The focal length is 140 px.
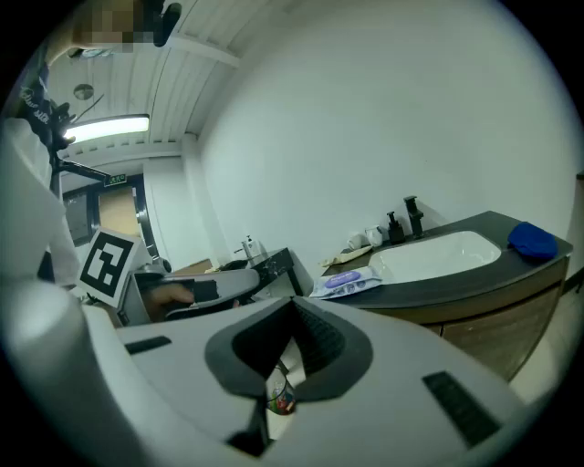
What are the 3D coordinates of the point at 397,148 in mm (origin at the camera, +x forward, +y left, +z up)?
(481, -480, 378)

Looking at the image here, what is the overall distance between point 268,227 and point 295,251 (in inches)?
11.79

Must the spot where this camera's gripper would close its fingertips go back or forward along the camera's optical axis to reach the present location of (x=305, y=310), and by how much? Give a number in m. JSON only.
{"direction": "back", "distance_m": 0.022}

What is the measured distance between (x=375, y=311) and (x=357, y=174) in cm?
61.2

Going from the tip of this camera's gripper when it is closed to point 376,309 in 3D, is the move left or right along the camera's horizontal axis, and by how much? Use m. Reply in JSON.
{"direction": "right", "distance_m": 0.205}

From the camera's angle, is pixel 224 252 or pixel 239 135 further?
pixel 224 252

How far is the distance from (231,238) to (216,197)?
549 mm

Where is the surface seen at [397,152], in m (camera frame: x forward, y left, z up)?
(0.487, -0.480, 0.357)

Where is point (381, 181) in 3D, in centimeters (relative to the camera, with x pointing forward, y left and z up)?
(56.7, -42.8, 23.8)

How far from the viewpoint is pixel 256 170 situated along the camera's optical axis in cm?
104.0

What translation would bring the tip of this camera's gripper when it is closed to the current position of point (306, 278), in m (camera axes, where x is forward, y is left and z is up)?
(0.909, -0.115, -0.311)

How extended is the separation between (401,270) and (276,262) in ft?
2.336

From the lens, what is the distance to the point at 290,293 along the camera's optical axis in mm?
1141

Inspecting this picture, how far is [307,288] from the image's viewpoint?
1037mm

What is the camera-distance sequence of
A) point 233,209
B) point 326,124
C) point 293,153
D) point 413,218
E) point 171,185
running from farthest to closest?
point 171,185 > point 233,209 > point 293,153 > point 326,124 > point 413,218

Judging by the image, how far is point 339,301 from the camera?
1.143 feet

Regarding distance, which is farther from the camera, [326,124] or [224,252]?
[224,252]

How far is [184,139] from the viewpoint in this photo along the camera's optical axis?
151.7 centimetres

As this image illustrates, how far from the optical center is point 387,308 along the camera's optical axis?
0.252 meters

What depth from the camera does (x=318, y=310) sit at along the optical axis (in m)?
0.080

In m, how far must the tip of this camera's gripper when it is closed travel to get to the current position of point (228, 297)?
0.063

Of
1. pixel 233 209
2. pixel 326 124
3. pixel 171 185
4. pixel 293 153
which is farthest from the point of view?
pixel 171 185

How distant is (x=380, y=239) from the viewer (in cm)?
58.6

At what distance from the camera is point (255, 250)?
118.8cm

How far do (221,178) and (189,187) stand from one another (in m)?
0.665

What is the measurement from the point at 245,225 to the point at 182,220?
3.453 ft

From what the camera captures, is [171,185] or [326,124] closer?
[326,124]
